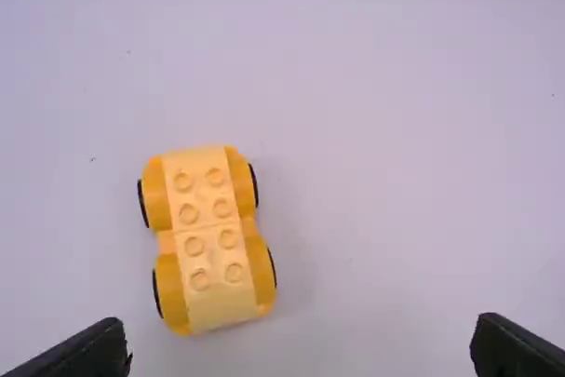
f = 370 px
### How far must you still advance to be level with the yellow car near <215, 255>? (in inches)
roughly 2.8 inches

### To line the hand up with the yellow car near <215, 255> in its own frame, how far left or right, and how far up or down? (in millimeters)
left by 40 millimeters, down by 24 millimeters

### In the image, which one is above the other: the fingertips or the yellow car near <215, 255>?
the yellow car near <215, 255>

